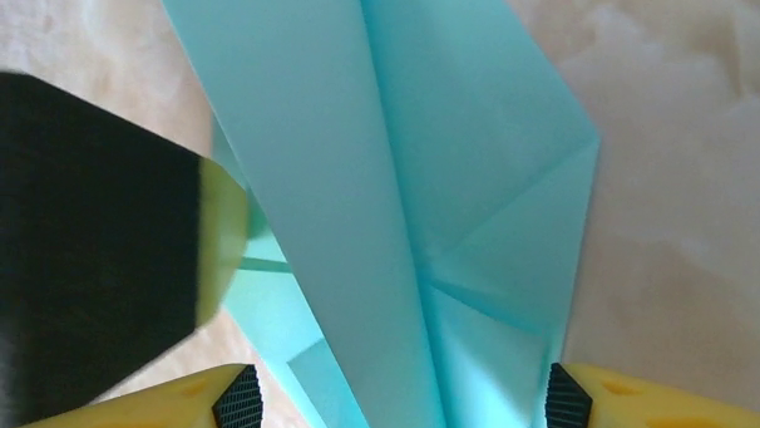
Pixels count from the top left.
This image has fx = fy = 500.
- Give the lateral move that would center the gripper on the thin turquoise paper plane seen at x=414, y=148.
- Right: 0.3 cm
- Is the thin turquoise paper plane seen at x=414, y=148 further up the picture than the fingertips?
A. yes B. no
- A. yes
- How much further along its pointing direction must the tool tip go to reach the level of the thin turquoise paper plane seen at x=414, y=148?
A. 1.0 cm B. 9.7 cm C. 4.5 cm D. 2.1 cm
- C. 4.5 cm
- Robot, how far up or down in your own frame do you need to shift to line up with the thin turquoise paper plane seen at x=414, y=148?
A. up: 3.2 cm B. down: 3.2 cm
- A. up: 3.2 cm
